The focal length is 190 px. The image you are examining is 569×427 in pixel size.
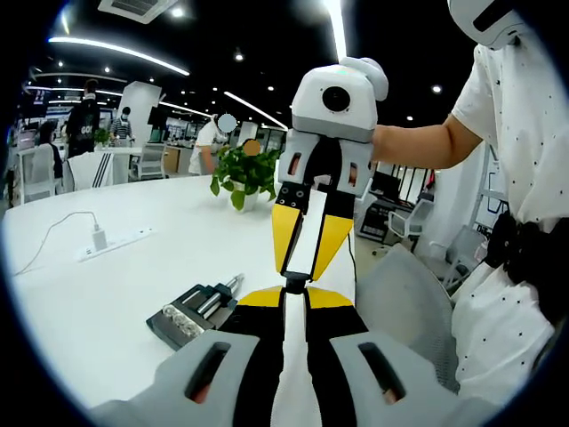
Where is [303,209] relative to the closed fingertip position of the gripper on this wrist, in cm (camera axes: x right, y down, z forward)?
(0.6, -5.7, 2.6)

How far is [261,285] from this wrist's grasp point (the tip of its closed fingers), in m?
0.314

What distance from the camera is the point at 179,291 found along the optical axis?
297mm

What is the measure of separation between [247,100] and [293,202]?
20.135 ft

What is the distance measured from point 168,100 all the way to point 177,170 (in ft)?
8.727

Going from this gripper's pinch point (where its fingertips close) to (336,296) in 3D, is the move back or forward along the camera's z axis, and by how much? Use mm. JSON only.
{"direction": "back", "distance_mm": 22}

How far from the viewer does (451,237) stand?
1578mm

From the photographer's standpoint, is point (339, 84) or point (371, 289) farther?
point (371, 289)

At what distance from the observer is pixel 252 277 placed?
0.413 metres

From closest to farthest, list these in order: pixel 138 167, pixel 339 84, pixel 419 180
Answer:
pixel 339 84
pixel 138 167
pixel 419 180

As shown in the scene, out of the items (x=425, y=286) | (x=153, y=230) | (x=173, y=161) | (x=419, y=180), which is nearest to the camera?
(x=425, y=286)

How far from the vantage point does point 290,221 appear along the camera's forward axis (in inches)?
5.26

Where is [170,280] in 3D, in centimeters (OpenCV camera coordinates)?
(-25.4, 15.5, 31.3)

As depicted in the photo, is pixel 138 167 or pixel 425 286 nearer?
pixel 425 286

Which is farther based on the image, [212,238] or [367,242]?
[367,242]

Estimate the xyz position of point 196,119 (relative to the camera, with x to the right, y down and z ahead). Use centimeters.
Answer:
(-324.0, -299.4, 537.6)

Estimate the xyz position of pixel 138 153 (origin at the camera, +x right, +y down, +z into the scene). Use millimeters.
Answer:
(-2684, -936, 2386)

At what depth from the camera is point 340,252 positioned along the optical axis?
65.9 centimetres

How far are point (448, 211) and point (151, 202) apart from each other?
9.272 feet

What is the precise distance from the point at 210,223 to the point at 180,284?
33.8 cm

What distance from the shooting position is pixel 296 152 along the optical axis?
6.40 inches

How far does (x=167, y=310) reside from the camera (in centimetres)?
19.7

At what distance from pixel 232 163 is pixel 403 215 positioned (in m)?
2.587

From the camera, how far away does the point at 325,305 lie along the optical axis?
85 millimetres

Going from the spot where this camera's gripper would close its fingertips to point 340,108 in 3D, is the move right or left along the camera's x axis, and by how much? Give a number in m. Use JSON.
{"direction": "right", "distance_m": 0.036}

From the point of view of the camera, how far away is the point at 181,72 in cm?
309.8

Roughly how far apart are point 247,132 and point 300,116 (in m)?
5.962
